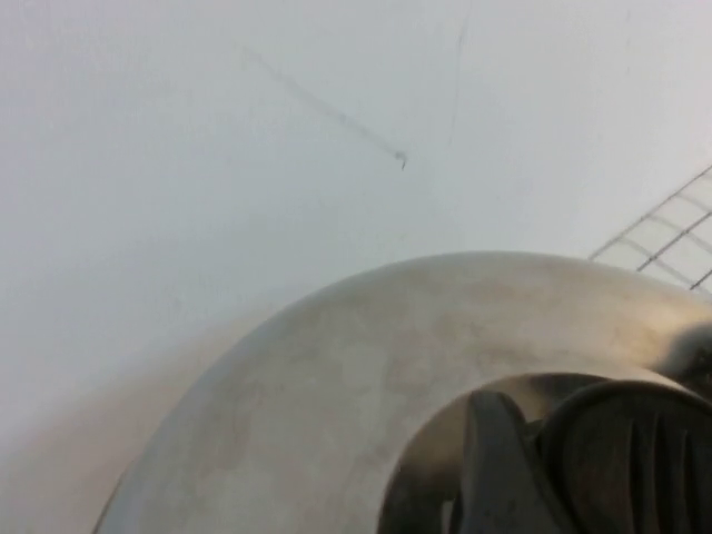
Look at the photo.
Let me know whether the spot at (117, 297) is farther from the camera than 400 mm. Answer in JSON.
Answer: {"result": false}
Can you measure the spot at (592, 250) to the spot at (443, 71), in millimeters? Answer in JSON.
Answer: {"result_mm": 253}
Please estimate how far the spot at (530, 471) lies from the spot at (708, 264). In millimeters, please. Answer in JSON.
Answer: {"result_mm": 631}
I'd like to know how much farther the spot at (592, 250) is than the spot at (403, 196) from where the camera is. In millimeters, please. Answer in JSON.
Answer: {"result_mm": 157}
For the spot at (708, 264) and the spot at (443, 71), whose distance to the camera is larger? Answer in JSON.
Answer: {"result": "spot at (708, 264)"}
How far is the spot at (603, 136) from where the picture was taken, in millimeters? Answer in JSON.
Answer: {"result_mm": 446}
